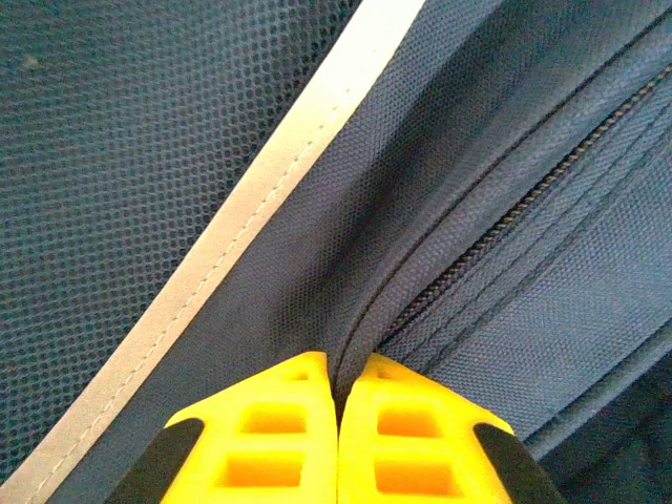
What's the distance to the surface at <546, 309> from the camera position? Approximately 98 millimeters.
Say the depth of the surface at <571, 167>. Approximately 86 millimeters.
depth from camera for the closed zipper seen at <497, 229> Approximately 88 millimeters.
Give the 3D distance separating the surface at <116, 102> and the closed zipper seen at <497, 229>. Approximately 87 millimeters.
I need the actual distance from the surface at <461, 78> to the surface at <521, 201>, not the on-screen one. Approximately 31 millimeters.
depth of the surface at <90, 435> Approximately 107 millimeters.
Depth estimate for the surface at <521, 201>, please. Approximately 87 millimeters.
